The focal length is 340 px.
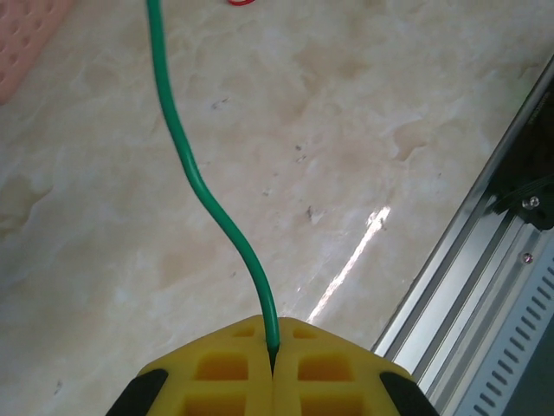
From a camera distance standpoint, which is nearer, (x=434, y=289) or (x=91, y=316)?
(x=91, y=316)

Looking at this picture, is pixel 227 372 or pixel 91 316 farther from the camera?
pixel 91 316

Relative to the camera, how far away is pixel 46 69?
0.244m

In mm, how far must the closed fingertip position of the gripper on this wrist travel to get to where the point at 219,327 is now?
170

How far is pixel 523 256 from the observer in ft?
1.005

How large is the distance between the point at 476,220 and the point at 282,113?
19.7cm

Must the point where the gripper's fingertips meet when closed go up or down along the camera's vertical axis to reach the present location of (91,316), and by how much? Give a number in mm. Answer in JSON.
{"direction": "down", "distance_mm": 39}

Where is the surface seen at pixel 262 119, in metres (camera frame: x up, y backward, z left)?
(0.073, -0.273, 0.007)

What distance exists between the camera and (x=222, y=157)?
26.4 cm

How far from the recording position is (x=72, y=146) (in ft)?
0.797

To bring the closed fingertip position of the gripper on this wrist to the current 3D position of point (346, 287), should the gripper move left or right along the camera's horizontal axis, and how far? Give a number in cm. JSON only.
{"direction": "right", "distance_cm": 6.0}

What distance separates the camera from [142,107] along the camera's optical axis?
25.5 cm

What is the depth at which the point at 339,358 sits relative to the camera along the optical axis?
0.234 ft

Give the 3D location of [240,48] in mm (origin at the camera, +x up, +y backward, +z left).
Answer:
(132, -275, 25)

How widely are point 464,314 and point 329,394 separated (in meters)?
0.286

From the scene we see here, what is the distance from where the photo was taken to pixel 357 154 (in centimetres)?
28.6

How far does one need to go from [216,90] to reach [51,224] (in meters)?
0.155

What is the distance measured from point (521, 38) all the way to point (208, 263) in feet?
1.214

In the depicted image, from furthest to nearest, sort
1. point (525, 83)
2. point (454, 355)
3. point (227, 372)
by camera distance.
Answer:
point (525, 83) → point (454, 355) → point (227, 372)

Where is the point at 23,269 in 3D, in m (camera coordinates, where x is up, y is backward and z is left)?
(-0.040, -0.229, 0.169)

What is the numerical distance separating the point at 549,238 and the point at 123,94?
0.393 m

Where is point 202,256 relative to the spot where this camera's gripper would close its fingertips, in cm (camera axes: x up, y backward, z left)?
(0.1, -16.0, 5.2)

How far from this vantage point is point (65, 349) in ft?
0.753

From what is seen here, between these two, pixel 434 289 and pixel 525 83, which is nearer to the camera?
pixel 434 289

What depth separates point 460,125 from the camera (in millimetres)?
309

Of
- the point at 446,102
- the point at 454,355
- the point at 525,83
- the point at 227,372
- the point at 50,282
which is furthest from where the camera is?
the point at 525,83

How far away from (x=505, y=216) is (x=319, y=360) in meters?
0.315
